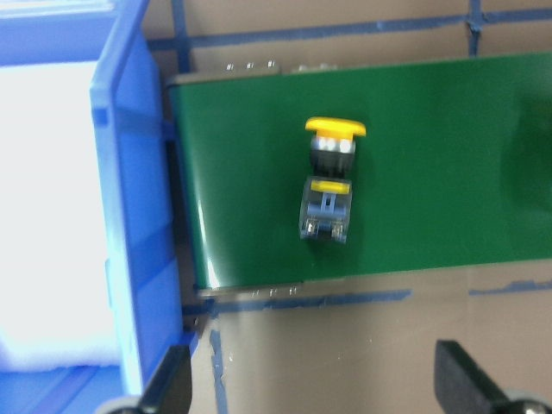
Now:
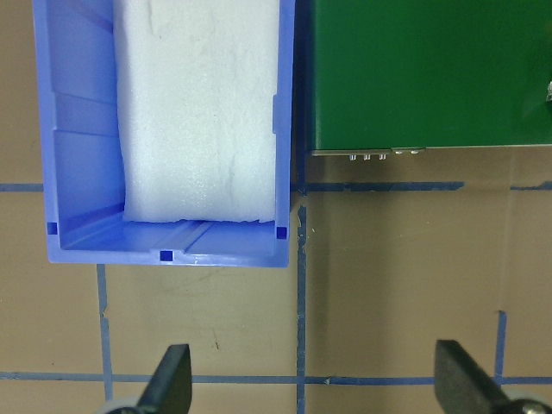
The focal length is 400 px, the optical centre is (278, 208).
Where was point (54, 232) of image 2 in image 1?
out of view
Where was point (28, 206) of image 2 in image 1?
out of view
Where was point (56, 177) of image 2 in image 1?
out of view
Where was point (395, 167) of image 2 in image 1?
hidden
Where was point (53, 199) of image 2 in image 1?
out of view
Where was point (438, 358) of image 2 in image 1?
on the gripper
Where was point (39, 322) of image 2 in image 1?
out of view
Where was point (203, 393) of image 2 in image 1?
out of view
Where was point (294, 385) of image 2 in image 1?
out of view
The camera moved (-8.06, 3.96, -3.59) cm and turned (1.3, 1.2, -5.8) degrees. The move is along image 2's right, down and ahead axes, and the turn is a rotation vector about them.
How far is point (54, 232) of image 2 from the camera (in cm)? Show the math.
Match in image 1: out of view, so can't triangulate
Estimated depth ≈ 33.4 cm
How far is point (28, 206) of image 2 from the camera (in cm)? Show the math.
Match in image 1: out of view, so can't triangulate
Estimated depth ≈ 47.0 cm
